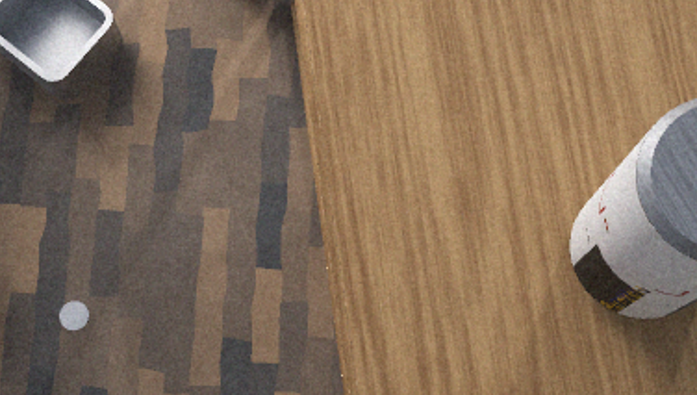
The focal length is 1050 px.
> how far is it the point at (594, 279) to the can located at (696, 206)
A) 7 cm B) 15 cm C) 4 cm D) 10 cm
D)
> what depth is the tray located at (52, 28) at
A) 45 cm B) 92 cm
B)
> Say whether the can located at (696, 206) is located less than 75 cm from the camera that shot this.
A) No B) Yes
B)
